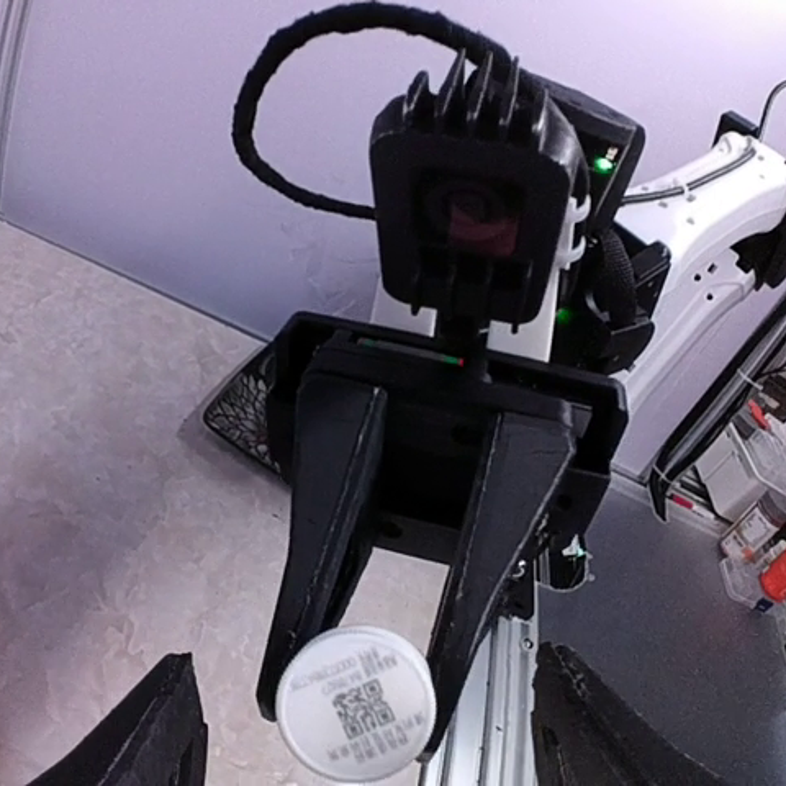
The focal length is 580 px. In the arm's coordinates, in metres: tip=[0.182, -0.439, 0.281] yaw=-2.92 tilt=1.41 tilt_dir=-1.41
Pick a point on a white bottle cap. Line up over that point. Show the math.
White bottle cap: at (356, 691)
Going straight down, the gripper lands at: (367, 680)
Offset right in the picture ~ -0.006 m
Offset up in the picture ~ -0.007 m
Picture right, in the arm's axes = (cos(yaw), sin(yaw)) = (cos(-2.92), sin(-2.92)) = (-0.976, -0.220)
Picture up, in the arm's axes = (-sin(yaw), cos(yaw)) = (0.220, -0.976)
Move = offset right * picture right + offset up * picture up = -0.006 * (-0.976, -0.220) + (-0.007) * (0.220, -0.976) = (0.004, 0.008) m
Target = tip + move = (0.182, -0.439) + (0.004, 0.008) = (0.186, -0.431) m
Distance to move = sqrt(0.004**2 + 0.008**2) = 0.009 m
Lined up before the move (within 0.02 m)? 0.009 < 0.02, so yes
